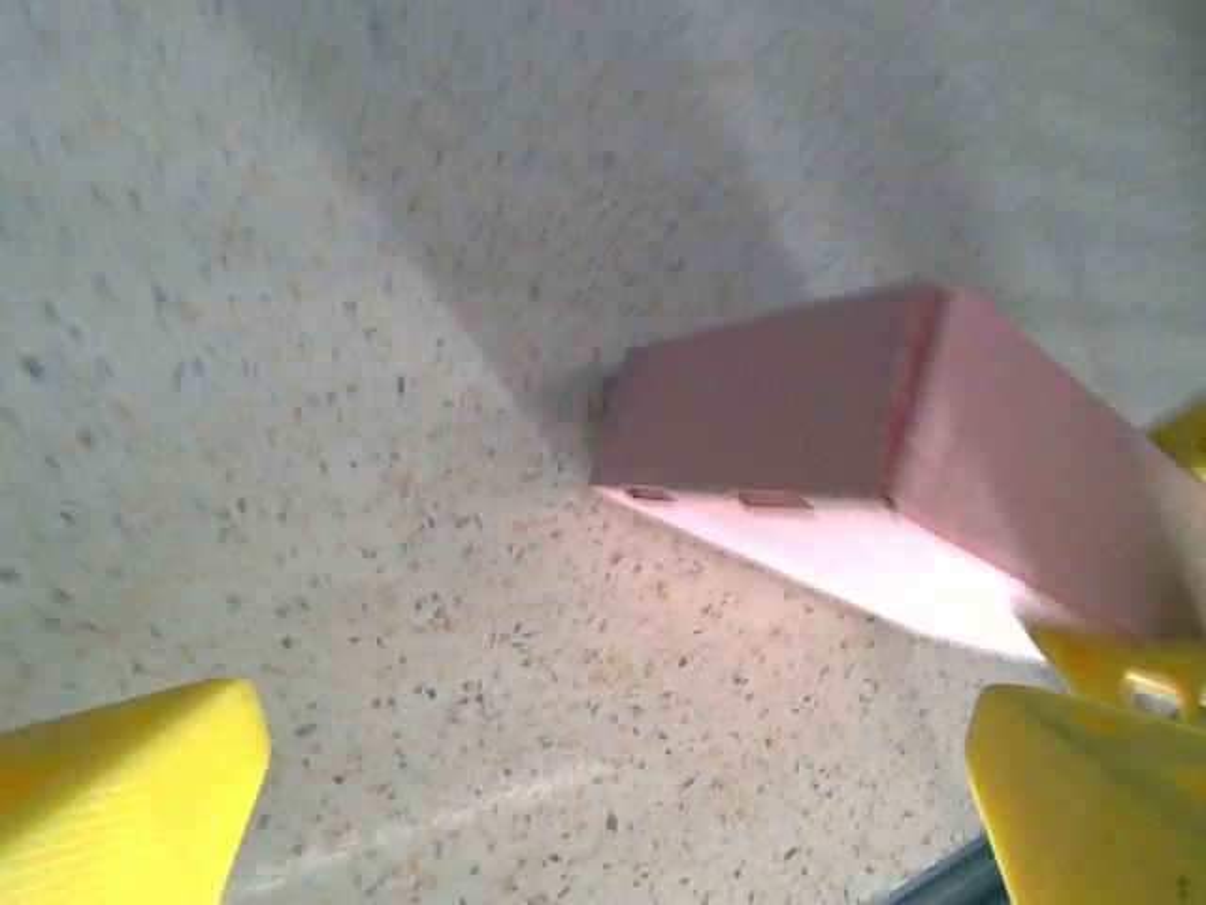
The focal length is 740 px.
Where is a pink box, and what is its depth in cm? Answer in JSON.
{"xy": [877, 444], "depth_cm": 11.8}
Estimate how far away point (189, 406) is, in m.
0.156
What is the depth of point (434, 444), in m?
0.185
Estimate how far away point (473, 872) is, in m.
0.181
